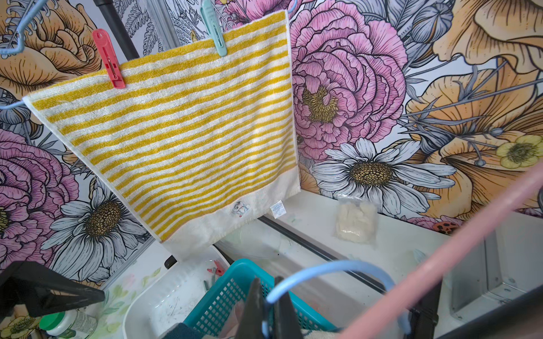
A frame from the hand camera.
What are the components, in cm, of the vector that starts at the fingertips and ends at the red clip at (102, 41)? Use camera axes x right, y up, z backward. -18.1, 19.0, -11.5
